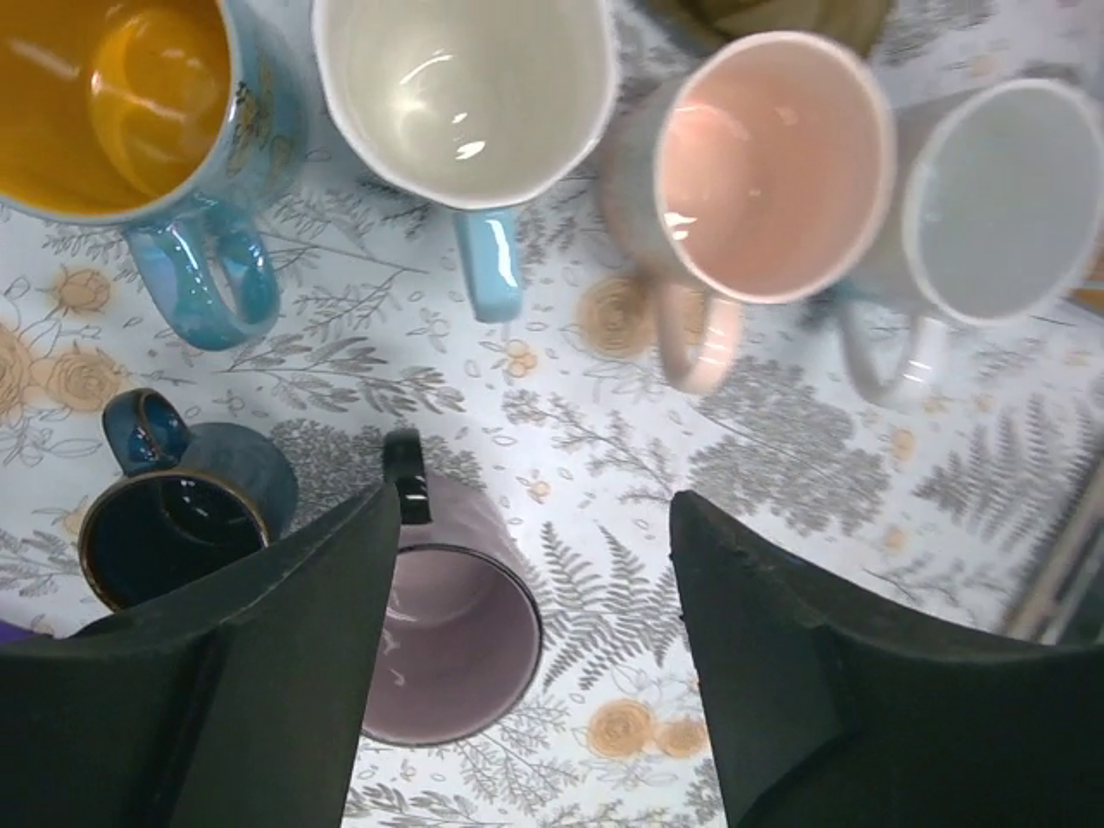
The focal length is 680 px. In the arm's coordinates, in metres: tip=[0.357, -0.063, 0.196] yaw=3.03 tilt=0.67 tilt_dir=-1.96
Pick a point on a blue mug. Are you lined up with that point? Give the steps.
Blue mug: pixel (166, 137)
Spot straight below the gripper: (457, 373)
Offset right in the image ≈ -0.115 m
Offset up in the image ≈ 0.101 m
Image right, in the arm's axes = (cos(yaw), sin(yaw)) = (cos(3.03), sin(3.03)) = (-0.994, 0.111)
Image up, in the arm's axes = (-sin(yaw), cos(yaw)) = (-0.111, -0.994)
Move = offset right × image right + offset up × image up = -0.115 × (-0.994, 0.111) + 0.101 × (-0.111, -0.994) = (0.103, -0.113) m
New position = tip + move = (0.357, -0.063) + (0.103, -0.113) = (0.460, -0.176) m
Length of the move = √(0.103² + (-0.113)²) = 0.153 m
Lined up (within 0.02 m)? 0.153 ≥ 0.02, so no
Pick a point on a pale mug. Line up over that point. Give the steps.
Pale mug: pixel (987, 240)
Spot straight below the gripper: (457, 373)
Offset right in the image ≈ 0.229 m
Offset up in the image ≈ 0.062 m
Image right, in the arm's axes = (cos(yaw), sin(yaw)) = (cos(3.03), sin(3.03)) = (-0.994, 0.111)
Image up, in the arm's axes = (-sin(yaw), cos(yaw)) = (-0.111, -0.994)
Move = offset right × image right + offset up × image up = 0.229 × (-0.994, 0.111) + 0.062 × (-0.111, -0.994) = (-0.235, -0.036) m
New position = tip + move = (0.357, -0.063) + (-0.235, -0.036) = (0.122, -0.099) m
Length of the move = √((-0.235)² + (-0.036)²) = 0.238 m
Already lined up (within 0.02 m)? 0.238 ≥ 0.02, so no
